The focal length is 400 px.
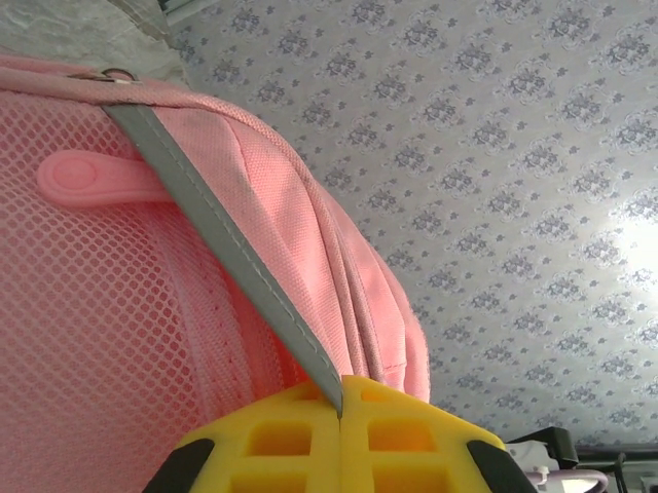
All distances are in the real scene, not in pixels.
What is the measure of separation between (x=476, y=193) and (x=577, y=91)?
0.663ft

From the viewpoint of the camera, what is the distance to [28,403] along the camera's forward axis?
89mm

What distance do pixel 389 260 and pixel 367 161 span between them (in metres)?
0.187

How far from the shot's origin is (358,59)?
0.638m

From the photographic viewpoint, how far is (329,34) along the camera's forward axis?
0.634 metres

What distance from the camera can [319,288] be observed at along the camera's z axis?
4.43 inches

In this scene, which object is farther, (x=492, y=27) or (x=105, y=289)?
(x=492, y=27)

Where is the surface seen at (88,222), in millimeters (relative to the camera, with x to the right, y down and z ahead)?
(-60, -6, 98)

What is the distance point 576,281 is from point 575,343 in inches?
4.97

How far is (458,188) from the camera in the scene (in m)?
0.677

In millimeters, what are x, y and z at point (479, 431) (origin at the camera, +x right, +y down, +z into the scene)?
(24, 30, 66)

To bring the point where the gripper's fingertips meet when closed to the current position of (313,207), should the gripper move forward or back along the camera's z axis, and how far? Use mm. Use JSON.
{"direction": "forward", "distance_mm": 29}

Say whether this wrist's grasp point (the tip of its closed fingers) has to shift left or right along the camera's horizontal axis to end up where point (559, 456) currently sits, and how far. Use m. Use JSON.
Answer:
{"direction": "right", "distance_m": 0.187}

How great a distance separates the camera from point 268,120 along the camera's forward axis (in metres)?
0.709

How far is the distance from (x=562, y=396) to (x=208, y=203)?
890mm

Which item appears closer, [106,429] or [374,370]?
[106,429]

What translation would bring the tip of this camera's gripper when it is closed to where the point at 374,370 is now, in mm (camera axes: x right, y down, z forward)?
(11, 1, 26)

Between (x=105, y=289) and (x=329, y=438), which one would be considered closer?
(x=329, y=438)

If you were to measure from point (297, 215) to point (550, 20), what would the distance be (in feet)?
2.053

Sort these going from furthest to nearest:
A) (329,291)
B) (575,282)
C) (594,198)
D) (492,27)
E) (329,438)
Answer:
(575,282) → (594,198) → (492,27) → (329,291) → (329,438)

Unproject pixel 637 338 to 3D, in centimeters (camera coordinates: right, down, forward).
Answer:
(53.3, 16.0, 69.9)

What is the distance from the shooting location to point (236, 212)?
3.84 inches

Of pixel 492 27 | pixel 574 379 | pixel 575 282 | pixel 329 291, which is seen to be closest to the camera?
pixel 329 291

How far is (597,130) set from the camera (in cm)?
59.6

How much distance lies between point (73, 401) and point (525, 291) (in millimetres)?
743

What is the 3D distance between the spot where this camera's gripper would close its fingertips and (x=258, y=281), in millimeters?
34

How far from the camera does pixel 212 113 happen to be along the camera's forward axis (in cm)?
10.7
